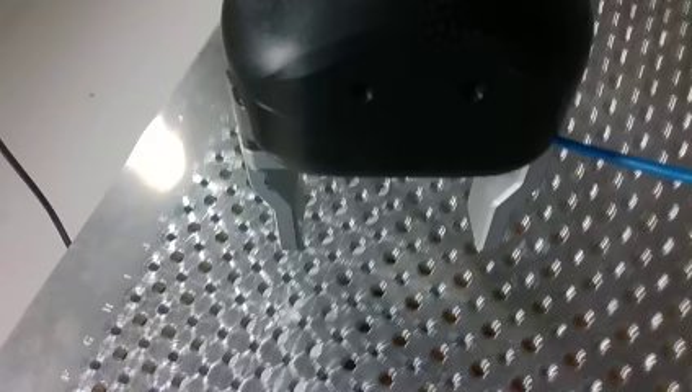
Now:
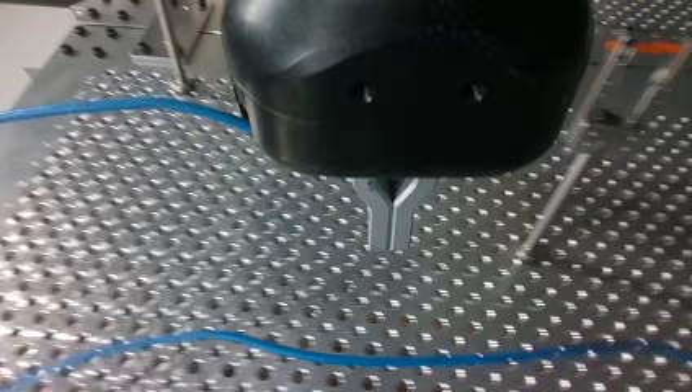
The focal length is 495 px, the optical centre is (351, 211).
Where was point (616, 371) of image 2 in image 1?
out of view
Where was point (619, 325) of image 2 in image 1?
out of view
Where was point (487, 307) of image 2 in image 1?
out of view
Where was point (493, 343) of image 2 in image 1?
out of view
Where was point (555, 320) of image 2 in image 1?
out of view
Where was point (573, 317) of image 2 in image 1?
out of view
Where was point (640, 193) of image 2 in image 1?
out of view
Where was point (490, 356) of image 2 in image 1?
out of view
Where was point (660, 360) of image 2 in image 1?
out of view
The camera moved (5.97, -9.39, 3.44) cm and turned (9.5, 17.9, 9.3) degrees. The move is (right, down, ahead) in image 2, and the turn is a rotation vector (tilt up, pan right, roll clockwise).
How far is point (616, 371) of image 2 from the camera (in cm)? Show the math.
Match in image 1: out of view, so can't triangulate
Estimated depth ~ 29.0 cm
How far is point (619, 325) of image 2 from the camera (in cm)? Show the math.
Match in image 1: out of view, so can't triangulate
Estimated depth ~ 30.9 cm
